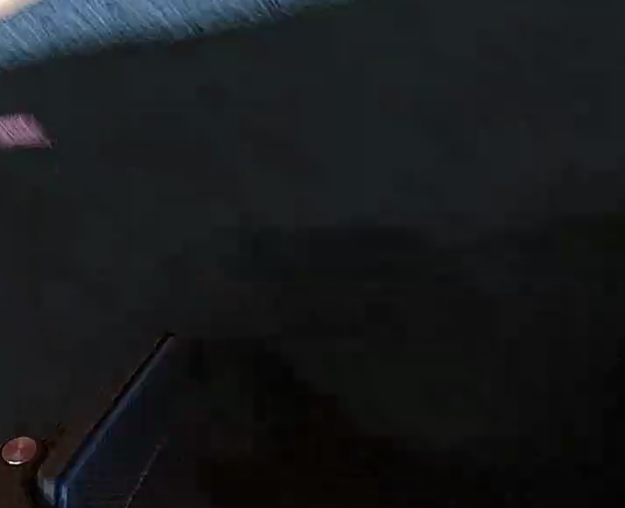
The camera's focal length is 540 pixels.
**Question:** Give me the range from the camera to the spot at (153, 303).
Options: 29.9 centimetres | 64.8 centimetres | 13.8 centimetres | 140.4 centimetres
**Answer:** 13.8 centimetres

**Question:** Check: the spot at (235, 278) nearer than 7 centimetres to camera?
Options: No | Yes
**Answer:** No

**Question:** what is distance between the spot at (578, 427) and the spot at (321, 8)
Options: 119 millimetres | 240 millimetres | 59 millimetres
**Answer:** 119 millimetres

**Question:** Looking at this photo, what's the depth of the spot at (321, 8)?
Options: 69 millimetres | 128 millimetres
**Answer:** 128 millimetres

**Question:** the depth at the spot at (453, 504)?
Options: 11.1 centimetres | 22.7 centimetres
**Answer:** 11.1 centimetres

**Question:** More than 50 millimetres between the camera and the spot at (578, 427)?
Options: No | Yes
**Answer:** Yes

